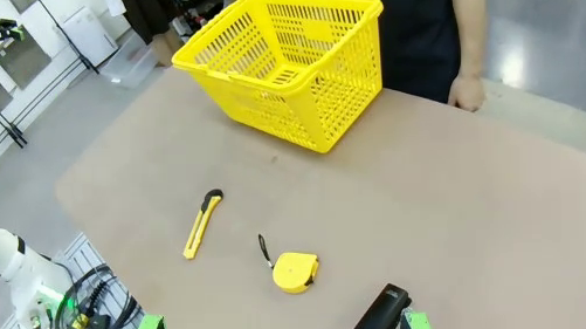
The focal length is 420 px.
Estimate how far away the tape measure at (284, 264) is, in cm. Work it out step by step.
Real size ≈ 5.2 cm
Edges: (276, 285), (289, 252)
Size in pixels = √((289 - 276)² + (285 - 252)²) = 35 px
Depth = focal length · real size / size in pixels = 420 · 5.2 / 35 = 62.4 cm
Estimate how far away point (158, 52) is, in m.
2.468
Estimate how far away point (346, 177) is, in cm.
69.1
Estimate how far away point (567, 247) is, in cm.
47.1
